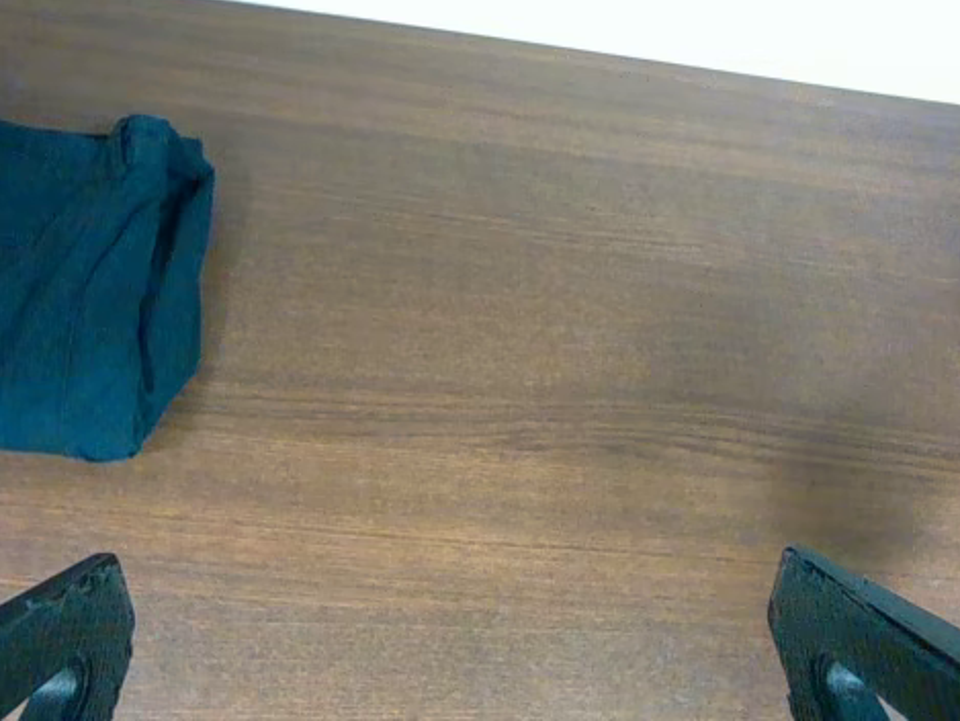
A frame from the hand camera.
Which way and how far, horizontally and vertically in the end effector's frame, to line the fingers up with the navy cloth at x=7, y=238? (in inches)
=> left: 10.8 inches, down: 1.7 inches
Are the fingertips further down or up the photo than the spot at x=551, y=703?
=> up
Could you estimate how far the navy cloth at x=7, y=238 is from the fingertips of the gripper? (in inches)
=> 16.7 inches
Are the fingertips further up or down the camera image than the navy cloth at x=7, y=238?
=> down
